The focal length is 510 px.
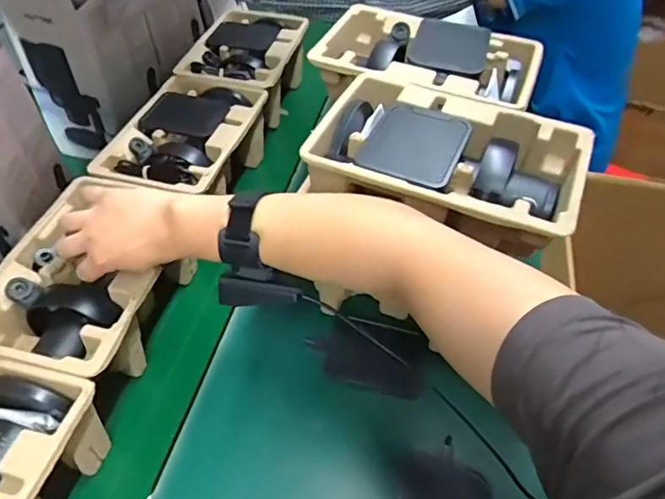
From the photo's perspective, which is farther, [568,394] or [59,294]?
[59,294]

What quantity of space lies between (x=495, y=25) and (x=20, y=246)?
74.4 cm

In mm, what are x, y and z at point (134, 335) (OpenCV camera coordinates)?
(-194, 84, 504)

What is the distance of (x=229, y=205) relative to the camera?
0.40 metres

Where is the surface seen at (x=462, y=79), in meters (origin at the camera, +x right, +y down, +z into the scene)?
(0.130, -0.170, 0.514)

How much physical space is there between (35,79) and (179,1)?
30.2 centimetres

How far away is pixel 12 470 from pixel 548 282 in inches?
15.51

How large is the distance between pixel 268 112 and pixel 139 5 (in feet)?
0.73

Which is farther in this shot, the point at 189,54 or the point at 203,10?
the point at 203,10

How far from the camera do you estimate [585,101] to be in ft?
2.75

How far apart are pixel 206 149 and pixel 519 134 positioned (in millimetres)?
369

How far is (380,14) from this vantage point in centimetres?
61.3

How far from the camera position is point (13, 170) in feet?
1.71

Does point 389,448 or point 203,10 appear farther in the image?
point 203,10

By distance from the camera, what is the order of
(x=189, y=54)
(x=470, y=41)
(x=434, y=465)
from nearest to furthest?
1. (x=434, y=465)
2. (x=470, y=41)
3. (x=189, y=54)

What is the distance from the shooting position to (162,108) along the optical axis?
2.212 ft

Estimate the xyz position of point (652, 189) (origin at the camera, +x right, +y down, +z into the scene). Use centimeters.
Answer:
(41.7, -7.9, 66.9)

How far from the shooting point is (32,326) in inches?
19.89

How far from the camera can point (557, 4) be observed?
32.61 inches

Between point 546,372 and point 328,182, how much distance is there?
0.824 feet

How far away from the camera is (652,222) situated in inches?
29.13

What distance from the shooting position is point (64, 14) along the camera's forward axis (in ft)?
1.97

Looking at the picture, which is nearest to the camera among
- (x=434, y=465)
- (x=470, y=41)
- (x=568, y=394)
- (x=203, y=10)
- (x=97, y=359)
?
(x=568, y=394)
